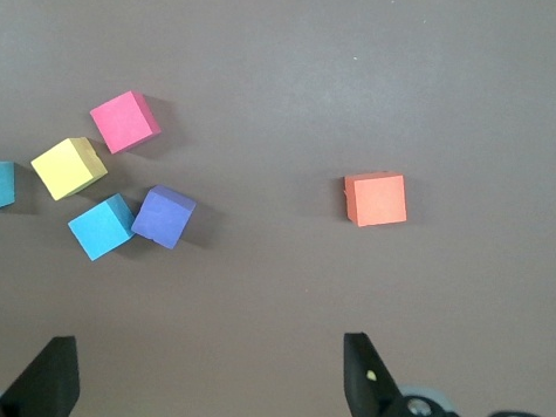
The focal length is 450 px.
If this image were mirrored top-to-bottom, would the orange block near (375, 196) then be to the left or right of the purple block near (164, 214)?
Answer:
Right
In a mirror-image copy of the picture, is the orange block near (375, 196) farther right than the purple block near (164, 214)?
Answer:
No
